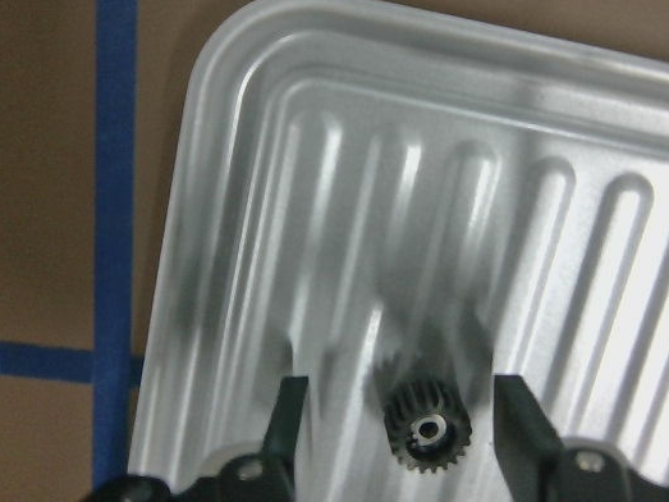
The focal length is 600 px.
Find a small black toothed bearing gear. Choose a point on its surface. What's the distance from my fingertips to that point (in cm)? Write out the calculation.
Where the fingertips would meet: pixel (400, 409), depth ≈ 16.0 cm
Small black toothed bearing gear: pixel (426, 415), depth ≈ 15.0 cm
Forward = object depth − fingertip depth = 15.0 − 16.0 = -1.0 cm
Right of the fingertips ≈ 0.6 cm
Down from the fingertips ≈ -0.2 cm
Straight-line distance = √(forward² + right² + down²) = √((-1.0)² + 0.6² + (-0.2)²) = 1.2 cm
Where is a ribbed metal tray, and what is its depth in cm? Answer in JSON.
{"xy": [409, 187], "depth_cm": 15.1}
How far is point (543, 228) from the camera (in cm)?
15.3
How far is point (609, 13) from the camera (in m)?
0.144
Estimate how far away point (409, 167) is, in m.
0.150
